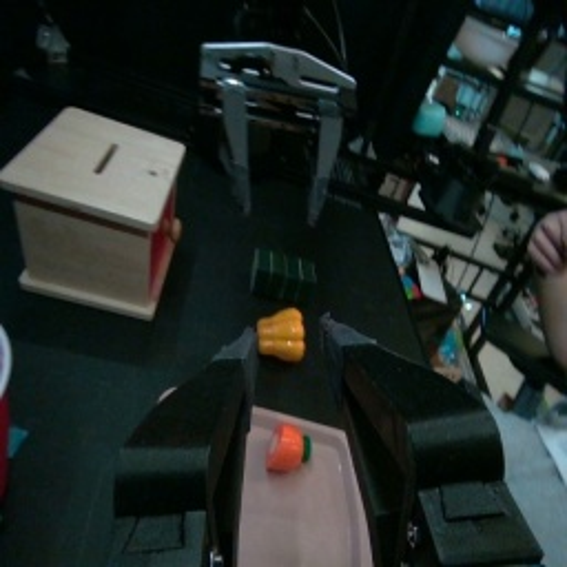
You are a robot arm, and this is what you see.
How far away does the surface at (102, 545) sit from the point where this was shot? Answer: 27.0 cm
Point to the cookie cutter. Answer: I don't see any cookie cutter in this image.
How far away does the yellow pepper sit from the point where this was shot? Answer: 40.9 cm
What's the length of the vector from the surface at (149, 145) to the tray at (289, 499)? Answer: 34.2 cm
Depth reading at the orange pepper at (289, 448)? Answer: 32.7 cm
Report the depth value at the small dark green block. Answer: 46.6 cm
